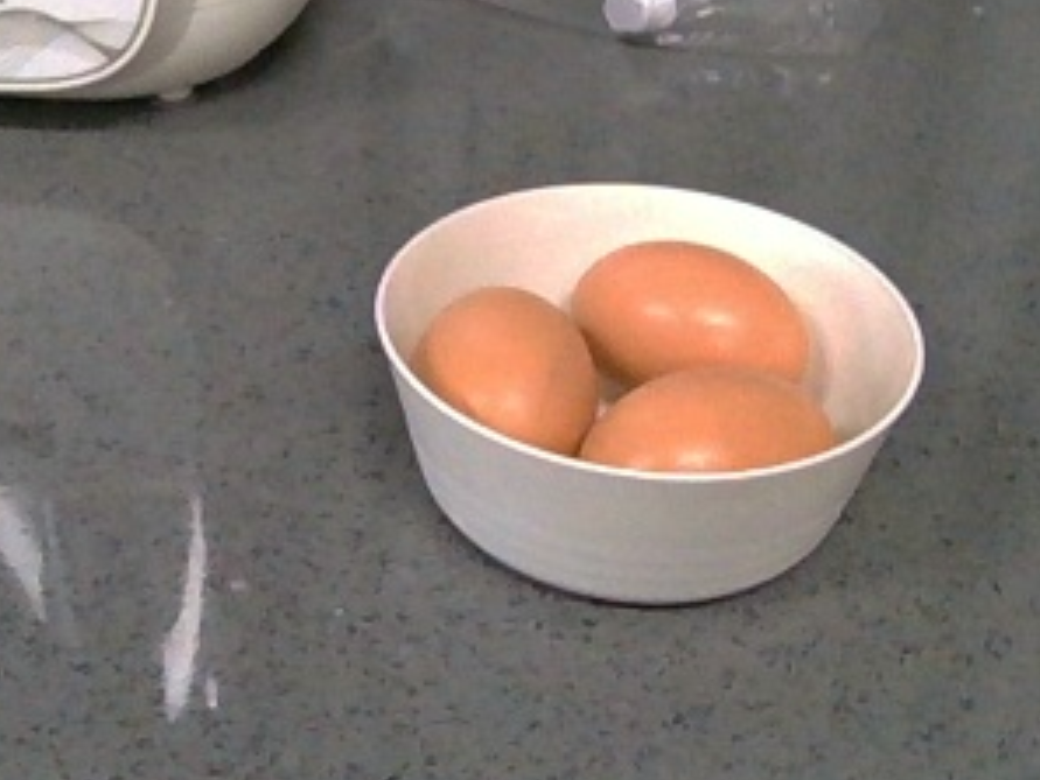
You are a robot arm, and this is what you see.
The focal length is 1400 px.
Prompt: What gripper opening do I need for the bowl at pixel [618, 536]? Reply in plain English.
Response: To fit around the bowl at pixel [618, 536], the fingers should spread 10.7 cm.

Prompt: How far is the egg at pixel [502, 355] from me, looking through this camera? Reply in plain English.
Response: The estimated depth of the egg at pixel [502, 355] from the camera is 30.3 cm.

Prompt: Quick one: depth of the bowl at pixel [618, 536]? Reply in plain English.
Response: By my estimate, the bowl at pixel [618, 536] is 27.5 cm from the camera.

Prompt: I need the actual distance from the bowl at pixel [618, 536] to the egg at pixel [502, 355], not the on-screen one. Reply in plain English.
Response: The distance of the bowl at pixel [618, 536] from the egg at pixel [502, 355] is about 4.9 cm.

